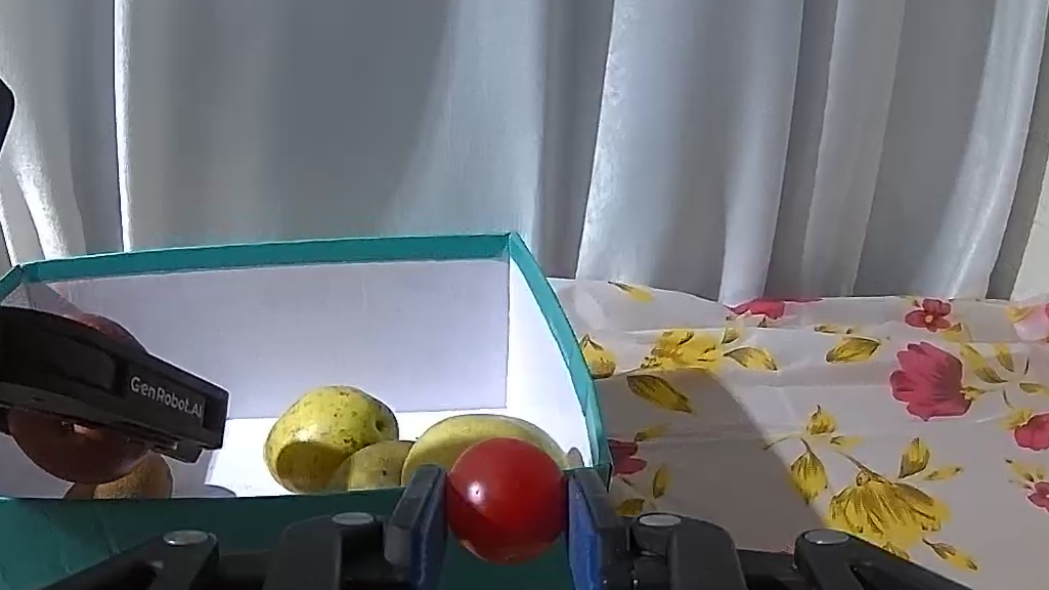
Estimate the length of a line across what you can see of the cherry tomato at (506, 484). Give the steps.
Real size ≈ 2.2 cm
Edges: (506, 438), (506, 562)
Size in the image = 562 - 438 = 124 px
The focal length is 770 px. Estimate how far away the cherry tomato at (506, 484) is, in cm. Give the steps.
Distance = focal length * real size / size in the image = 770 * 2.2 / 124 = 13.7 cm
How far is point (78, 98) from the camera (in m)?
0.468
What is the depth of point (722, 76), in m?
0.503
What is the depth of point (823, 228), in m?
0.575
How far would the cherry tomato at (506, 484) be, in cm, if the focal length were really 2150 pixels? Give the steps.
Distance = focal length * real size / size in the image = 2150 * 2.2 / 124 = 38.1 cm
